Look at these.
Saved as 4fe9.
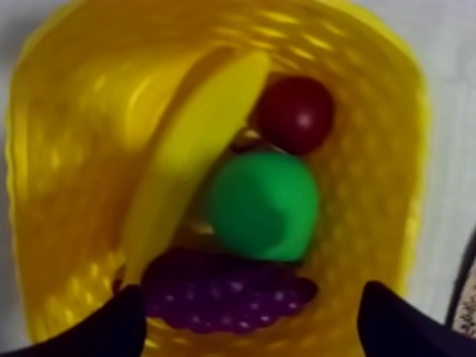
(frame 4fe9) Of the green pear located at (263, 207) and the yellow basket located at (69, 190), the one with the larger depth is the green pear.
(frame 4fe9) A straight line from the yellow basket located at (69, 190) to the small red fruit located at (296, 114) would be 14cm long.
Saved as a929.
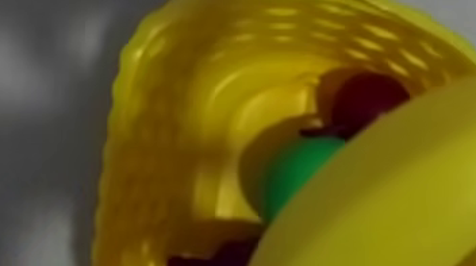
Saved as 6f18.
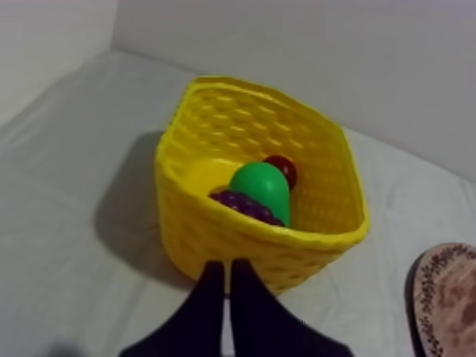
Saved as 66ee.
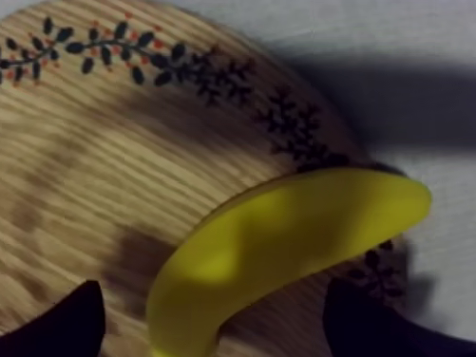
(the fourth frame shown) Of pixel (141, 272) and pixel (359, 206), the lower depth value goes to pixel (359, 206).
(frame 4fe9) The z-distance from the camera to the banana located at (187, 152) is 22cm.
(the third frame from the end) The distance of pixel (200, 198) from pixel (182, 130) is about 5cm.
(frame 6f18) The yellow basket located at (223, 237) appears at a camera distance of 26cm.
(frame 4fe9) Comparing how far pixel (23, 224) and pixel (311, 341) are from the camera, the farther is pixel (311, 341).
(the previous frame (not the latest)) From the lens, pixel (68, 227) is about 33cm away.
